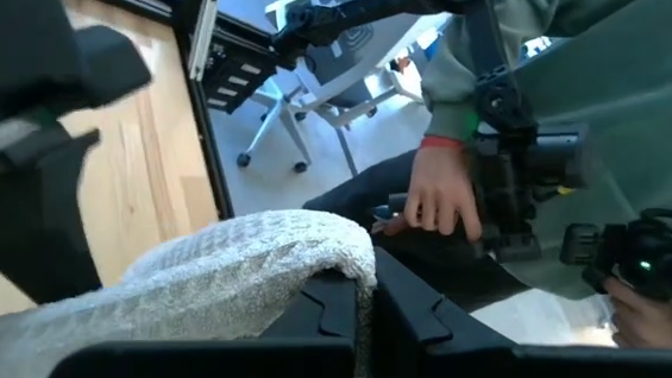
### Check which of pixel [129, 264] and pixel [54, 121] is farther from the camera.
pixel [129, 264]

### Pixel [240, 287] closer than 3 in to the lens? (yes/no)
no

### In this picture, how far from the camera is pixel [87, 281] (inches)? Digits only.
6.3

